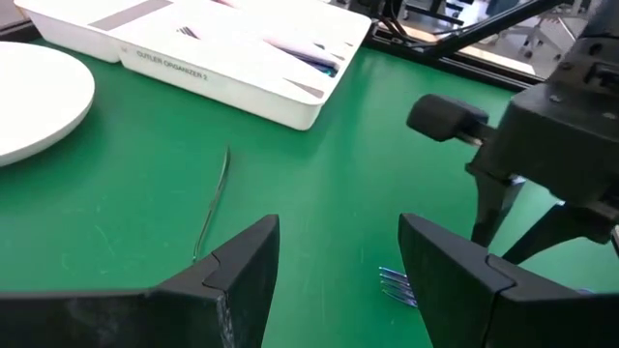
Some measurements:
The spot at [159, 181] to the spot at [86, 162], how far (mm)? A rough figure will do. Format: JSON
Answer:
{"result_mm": 67}
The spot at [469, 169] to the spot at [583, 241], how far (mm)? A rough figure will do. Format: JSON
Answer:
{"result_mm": 220}
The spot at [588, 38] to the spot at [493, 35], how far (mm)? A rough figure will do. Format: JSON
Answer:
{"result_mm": 406}
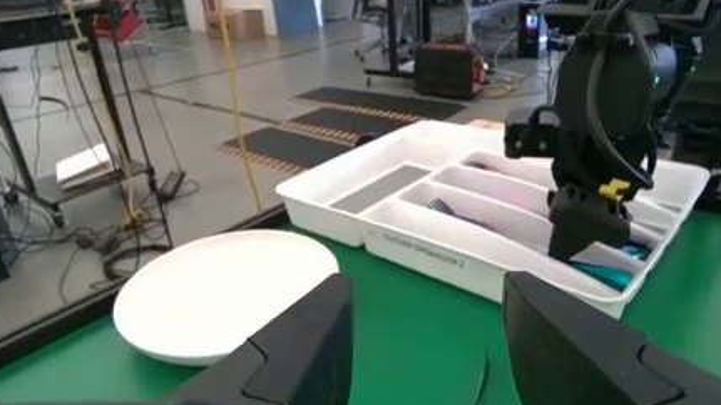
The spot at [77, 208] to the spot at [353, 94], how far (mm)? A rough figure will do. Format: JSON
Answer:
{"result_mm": 2284}
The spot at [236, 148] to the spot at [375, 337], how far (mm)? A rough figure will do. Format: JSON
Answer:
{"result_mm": 3219}
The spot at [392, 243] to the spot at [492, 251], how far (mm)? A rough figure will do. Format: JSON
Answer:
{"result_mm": 96}
